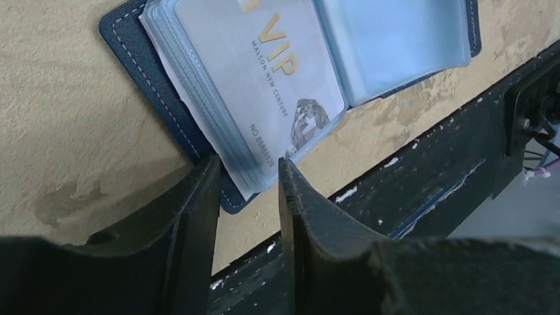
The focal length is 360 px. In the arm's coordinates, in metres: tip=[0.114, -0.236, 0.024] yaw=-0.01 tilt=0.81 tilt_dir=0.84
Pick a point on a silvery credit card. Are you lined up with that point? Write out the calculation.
Silvery credit card: at (250, 22)
Spot straight below the gripper: (242, 161)
Gap right in the image ≈ 0.001 m
Gap up in the image ≈ 0.056 m
Image right, in the arm's axes = (cos(yaw), sin(yaw)) = (cos(-0.01), sin(-0.01)) = (1.000, -0.010)
Image up, in the arm's axes = (-sin(yaw), cos(yaw)) = (0.010, 1.000)
Move = gap right * image right + gap up * image up = 0.001 * (1.000, -0.010) + 0.056 * (0.010, 1.000) = (0.002, 0.056) m
Goal = tip + move = (0.114, -0.236) + (0.002, 0.056) = (0.116, -0.180) m
Length of the move = sqrt(0.002^2 + 0.056^2) = 0.056 m
Lined up (within 0.02 m)? 0.056 >= 0.02, so no
